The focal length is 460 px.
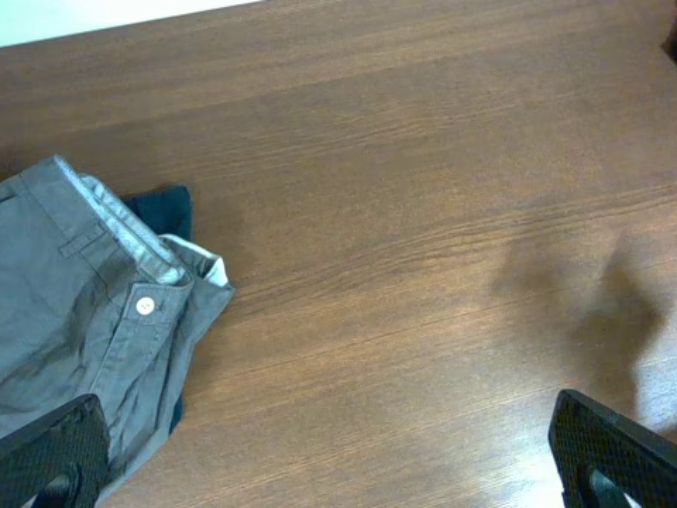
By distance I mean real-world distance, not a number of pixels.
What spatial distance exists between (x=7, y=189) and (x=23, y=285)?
0.090m

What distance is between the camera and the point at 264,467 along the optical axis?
0.471m

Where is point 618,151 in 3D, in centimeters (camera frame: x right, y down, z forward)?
(36.9, -13.5, 60.4)

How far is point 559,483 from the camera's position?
488 millimetres

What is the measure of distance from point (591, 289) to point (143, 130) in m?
0.580

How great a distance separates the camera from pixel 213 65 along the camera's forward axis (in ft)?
1.951

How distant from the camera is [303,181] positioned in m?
0.559

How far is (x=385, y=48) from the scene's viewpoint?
620 mm

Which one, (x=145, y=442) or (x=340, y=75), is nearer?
(x=145, y=442)

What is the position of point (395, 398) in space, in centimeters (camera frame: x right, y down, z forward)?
(6.2, 15.8, 49.9)

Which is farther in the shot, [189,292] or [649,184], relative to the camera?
[649,184]

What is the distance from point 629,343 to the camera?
0.535m

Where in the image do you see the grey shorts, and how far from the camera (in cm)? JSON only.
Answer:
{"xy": [23, 325], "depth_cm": 40.7}

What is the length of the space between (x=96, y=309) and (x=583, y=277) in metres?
0.531

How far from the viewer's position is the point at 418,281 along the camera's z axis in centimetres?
53.6

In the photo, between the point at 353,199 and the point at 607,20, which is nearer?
the point at 353,199

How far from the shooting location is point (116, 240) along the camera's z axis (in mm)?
443

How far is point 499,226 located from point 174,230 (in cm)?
38.6
